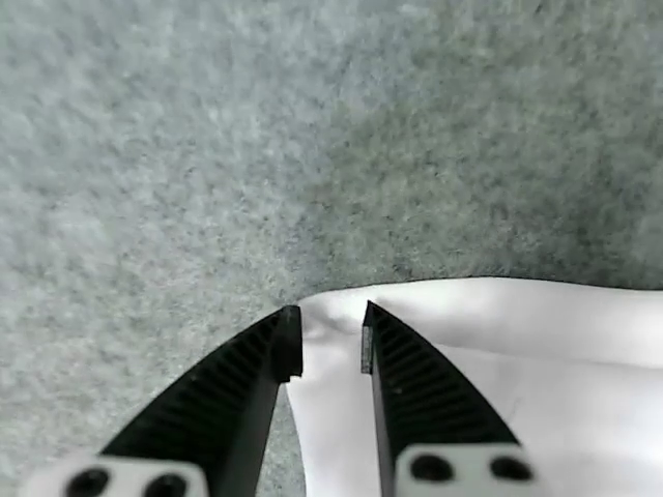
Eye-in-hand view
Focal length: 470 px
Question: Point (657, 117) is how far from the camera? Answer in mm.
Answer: 117 mm.

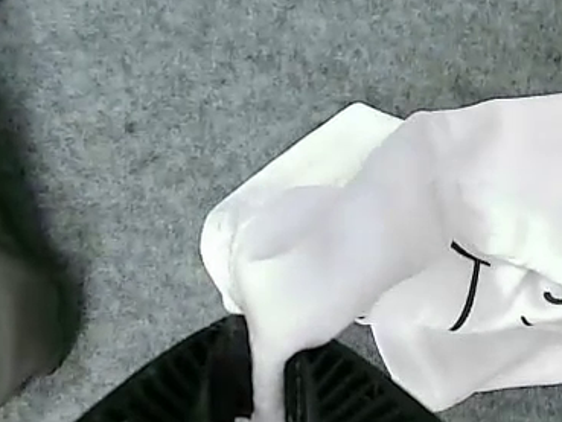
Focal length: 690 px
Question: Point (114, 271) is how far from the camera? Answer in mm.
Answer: 251 mm.

